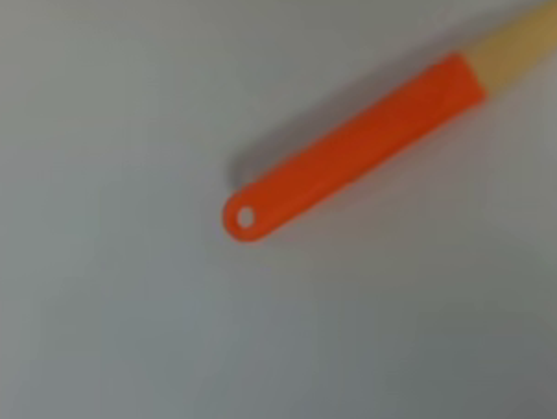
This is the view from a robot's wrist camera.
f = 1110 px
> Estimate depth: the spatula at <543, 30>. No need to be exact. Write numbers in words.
two hundred sixty-five millimetres
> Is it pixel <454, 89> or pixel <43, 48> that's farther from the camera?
pixel <43, 48>
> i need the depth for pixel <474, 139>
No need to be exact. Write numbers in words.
two hundred seventy millimetres
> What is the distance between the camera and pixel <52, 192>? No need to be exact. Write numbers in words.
three hundred sixteen millimetres
